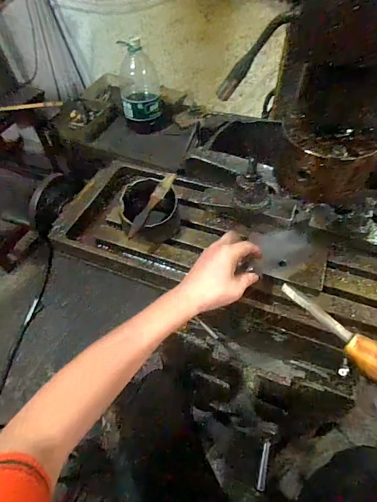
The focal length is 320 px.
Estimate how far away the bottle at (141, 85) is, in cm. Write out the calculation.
Edge pixels: (134, 37), (146, 133)
Physical size: about 42.7 cm
Size in pixels = sqrt((146 - 134)^2 + (133 - 37)^2) = 97 px
Depth = focal length * physical size / size in pixels = 320 * 42.7 / 97 = 140.9 cm
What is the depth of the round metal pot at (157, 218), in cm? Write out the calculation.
Edge pixels: (150, 178), (150, 242)
Physical size: about 11.4 cm
Size in pixels = 242 - 178 = 64 px
Depth = focal length * physical size / size in pixels = 320 * 11.4 / 64 = 57.0 cm
